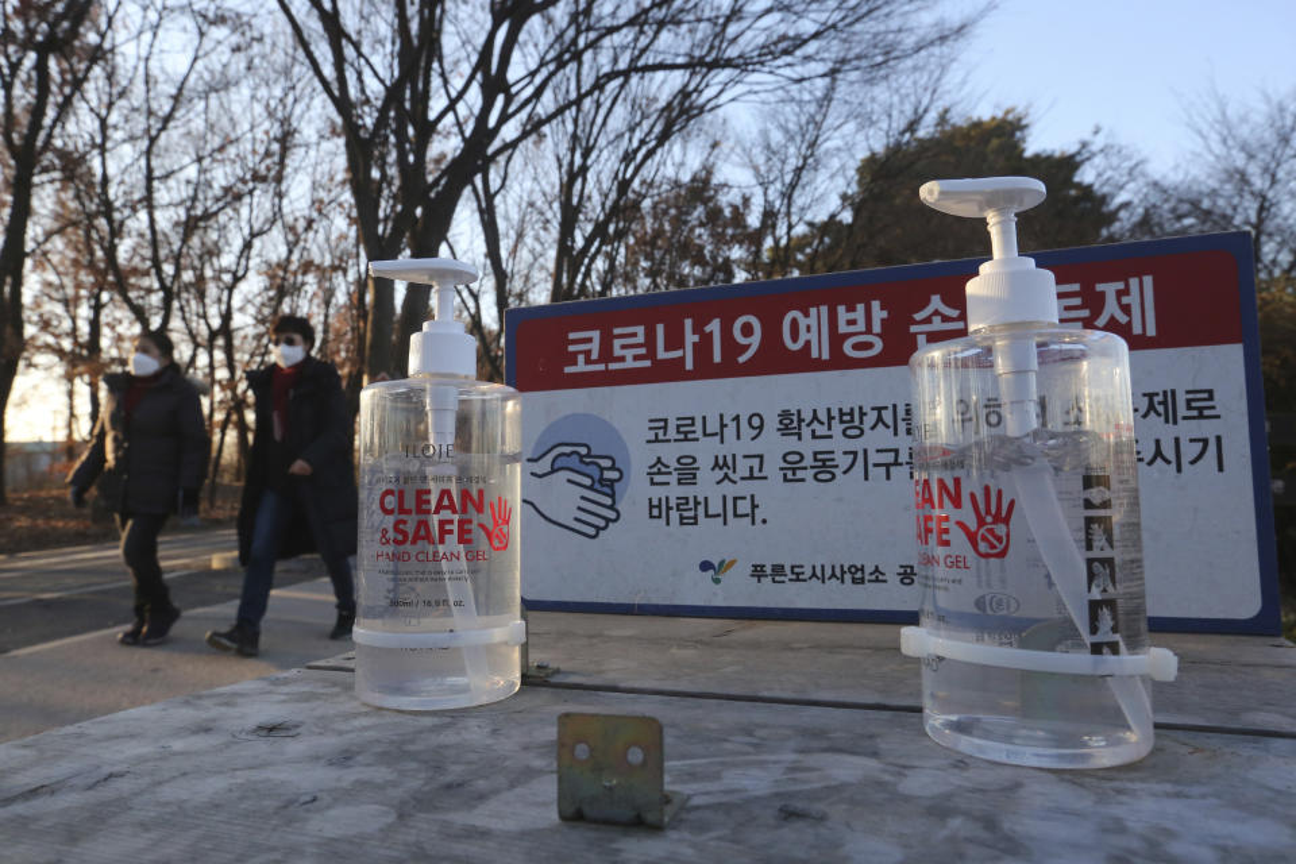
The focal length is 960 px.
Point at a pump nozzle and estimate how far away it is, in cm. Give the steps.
Pixel: (1006, 267)
Opposite edges: (974, 178), (1023, 320)
Size in the image = √((1023 - 974)² + (320 - 178)²) = 150 px
Actual size ≈ 5.3 cm
Depth = focal length × actual size / size in the image = 960 × 5.3 / 150 = 33.9 cm
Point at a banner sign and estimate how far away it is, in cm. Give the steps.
Pixel: (824, 438)
Opposite edges: (527, 459), (1261, 416)
Size in the image = √((1261 - 527)² + (459 - 416)²) = 735 px
Actual size ≈ 44.0 cm
Depth = focal length × actual size / size in the image = 960 × 44.0 / 735 = 57.5 cm
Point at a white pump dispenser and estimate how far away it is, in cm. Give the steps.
Pixel: (1067, 533)
Opposite edges: (998, 177), (1050, 764)
Size in the image = √((1050 - 998)² + (764 - 177)²) = 589 px
Actual size ≈ 20.1 cm
Depth = focal length × actual size / size in the image = 960 × 20.1 / 589 = 32.8 cm
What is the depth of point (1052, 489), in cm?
32.2
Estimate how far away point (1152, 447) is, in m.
0.520
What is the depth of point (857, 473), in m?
0.562
